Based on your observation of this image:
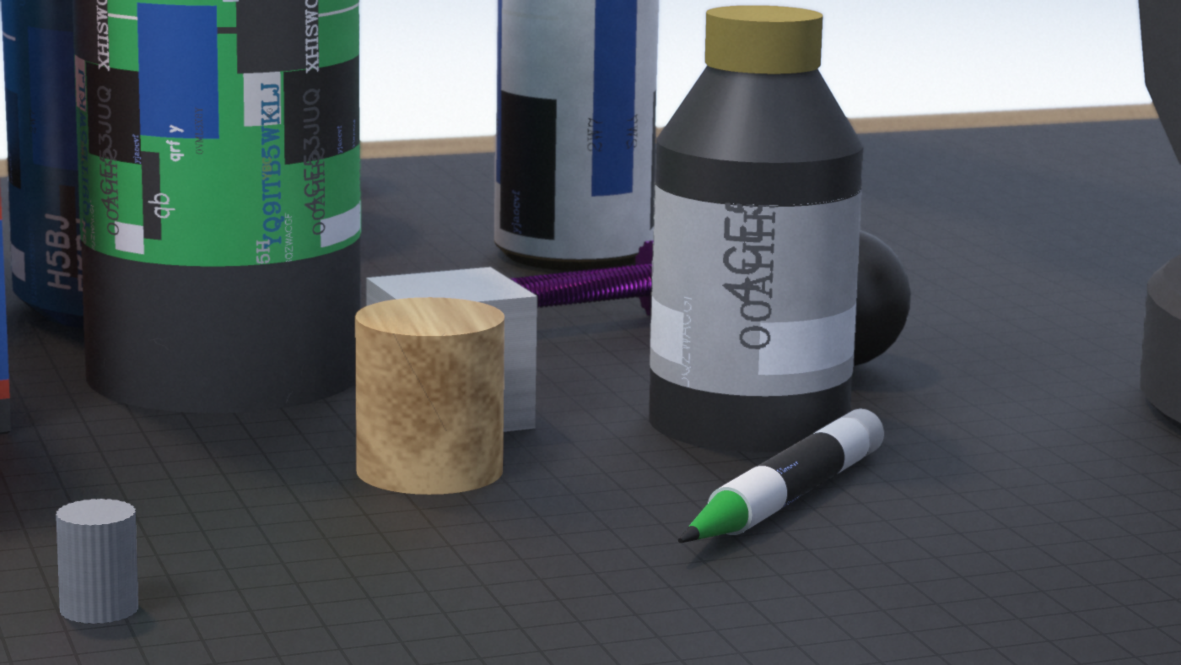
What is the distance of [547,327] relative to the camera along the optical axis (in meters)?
0.762

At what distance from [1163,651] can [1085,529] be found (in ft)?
0.243

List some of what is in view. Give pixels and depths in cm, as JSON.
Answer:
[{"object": "cap", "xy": [97, 560], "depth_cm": 52.7}, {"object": "marker", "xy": [787, 476], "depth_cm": 60.2}]

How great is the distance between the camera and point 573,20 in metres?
0.803

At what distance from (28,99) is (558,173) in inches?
6.84

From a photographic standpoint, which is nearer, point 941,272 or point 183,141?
point 183,141

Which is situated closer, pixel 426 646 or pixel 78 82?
pixel 426 646

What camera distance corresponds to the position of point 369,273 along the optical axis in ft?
2.690

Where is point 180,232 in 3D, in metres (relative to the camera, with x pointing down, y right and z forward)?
(-0.026, -0.106, 0.659)

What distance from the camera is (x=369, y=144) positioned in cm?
547.3

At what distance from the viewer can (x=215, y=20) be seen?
0.645 metres

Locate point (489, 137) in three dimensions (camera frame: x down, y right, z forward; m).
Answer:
(-0.428, -0.221, 5.581)

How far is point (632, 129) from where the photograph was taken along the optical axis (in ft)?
2.689

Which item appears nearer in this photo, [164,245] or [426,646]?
[426,646]

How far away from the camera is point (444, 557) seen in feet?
1.876

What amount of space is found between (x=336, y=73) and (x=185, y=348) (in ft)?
0.270

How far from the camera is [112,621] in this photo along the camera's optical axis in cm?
53.1
